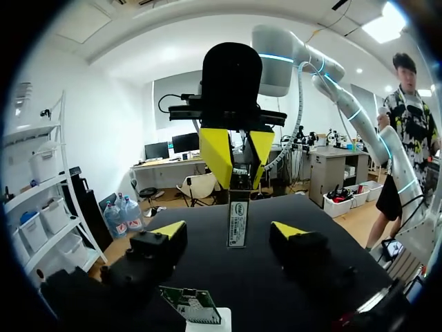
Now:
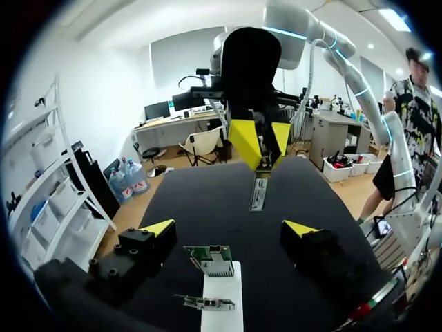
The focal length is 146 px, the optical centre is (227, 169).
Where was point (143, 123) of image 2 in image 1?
[142, 162]
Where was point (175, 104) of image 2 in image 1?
[174, 146]
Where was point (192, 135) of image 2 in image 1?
[189, 178]
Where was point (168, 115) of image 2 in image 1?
[168, 156]
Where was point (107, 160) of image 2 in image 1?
[103, 193]
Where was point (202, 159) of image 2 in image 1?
[199, 203]
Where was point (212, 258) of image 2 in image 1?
[189, 303]
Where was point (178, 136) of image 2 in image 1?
[176, 179]
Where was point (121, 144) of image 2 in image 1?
[119, 180]
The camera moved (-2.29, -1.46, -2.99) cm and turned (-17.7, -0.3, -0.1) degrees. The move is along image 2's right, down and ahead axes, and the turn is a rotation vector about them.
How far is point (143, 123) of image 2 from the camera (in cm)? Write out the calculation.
In image 1: (142, 162)
Lens distortion: too large to triangulate
Depth by eye ≈ 250.7 cm
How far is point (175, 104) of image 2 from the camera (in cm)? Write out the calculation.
In image 1: (174, 146)
Lens distortion: too large to triangulate
Depth by eye ≈ 252.2 cm
